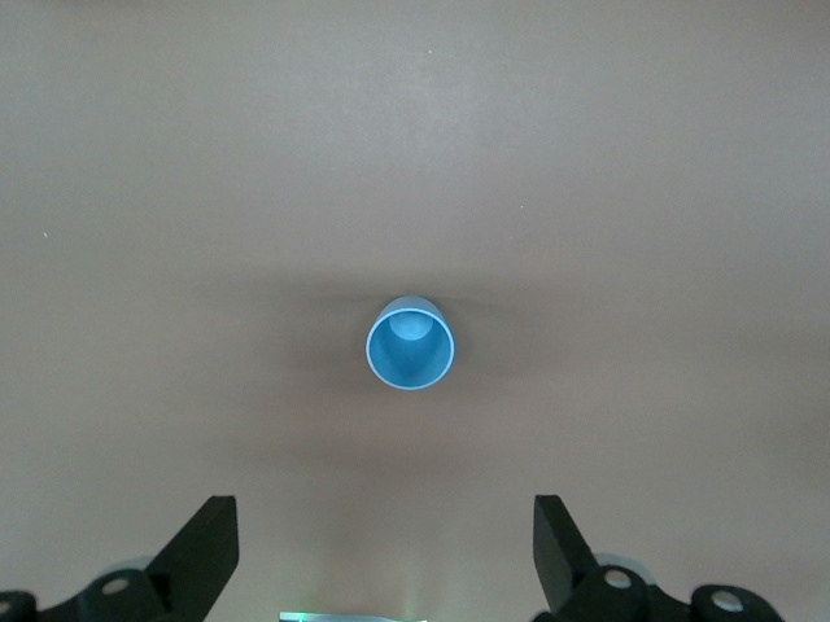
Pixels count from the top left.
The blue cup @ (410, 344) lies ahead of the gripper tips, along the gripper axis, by 390 millimeters.
